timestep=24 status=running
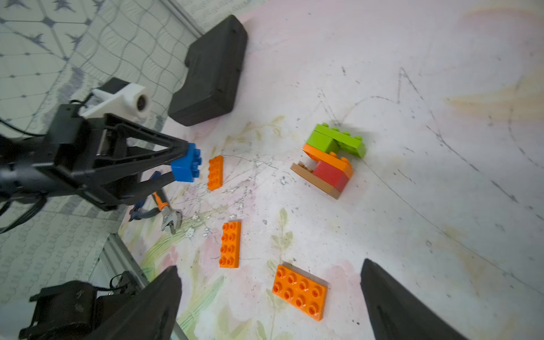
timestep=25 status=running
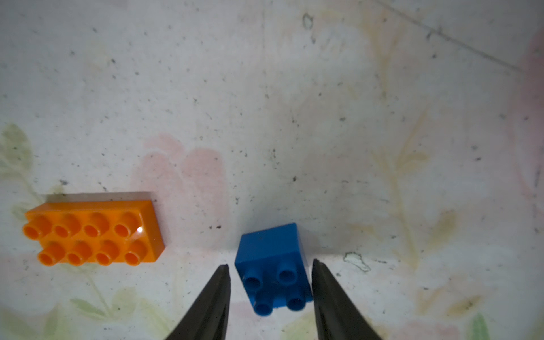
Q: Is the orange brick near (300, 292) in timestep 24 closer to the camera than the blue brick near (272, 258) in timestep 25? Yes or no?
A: no
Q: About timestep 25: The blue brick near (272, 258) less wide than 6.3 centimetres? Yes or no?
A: yes
